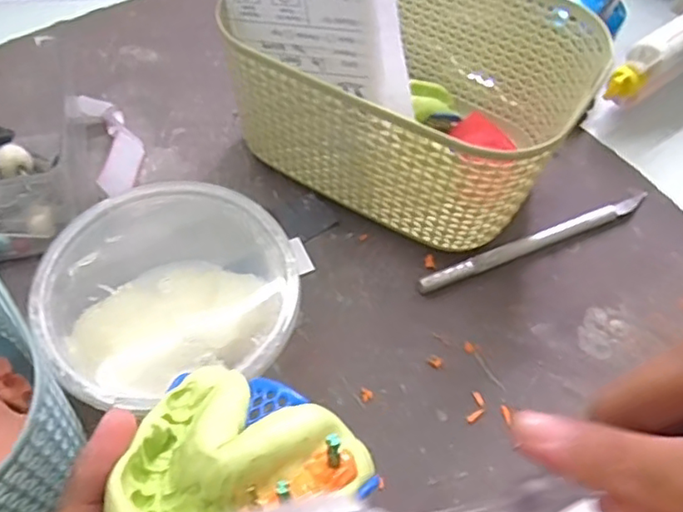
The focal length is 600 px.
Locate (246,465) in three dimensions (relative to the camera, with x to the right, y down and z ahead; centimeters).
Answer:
(-2.5, 5.6, 16.0)

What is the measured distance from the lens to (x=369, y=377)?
267 mm

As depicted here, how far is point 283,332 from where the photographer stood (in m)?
0.231

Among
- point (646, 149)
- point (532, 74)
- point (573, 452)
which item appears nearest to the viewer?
point (573, 452)

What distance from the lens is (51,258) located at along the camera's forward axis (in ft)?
0.792

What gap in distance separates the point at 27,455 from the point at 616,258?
276 millimetres

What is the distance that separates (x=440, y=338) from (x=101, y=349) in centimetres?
14.7

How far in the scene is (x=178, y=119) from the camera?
35.0cm

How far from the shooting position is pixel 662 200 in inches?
13.06

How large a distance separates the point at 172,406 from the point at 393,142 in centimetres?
13.6

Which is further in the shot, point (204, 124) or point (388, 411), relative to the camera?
point (204, 124)

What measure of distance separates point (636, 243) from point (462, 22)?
14.8 cm

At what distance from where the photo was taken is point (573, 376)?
27.4cm

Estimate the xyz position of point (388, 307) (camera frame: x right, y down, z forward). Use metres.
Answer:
(0.022, 0.024, 0.287)

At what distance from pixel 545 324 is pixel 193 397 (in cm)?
17.3

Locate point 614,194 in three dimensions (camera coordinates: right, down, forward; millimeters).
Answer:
(147, -33, 333)

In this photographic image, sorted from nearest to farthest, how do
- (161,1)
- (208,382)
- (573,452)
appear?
(573,452) < (208,382) < (161,1)

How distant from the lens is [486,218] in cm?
27.1

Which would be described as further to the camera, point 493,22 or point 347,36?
point 493,22

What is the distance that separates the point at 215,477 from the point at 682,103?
36.2cm

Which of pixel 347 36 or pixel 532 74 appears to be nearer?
pixel 347 36

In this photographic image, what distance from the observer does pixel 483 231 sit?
0.281m

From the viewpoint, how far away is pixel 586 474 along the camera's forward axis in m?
0.147
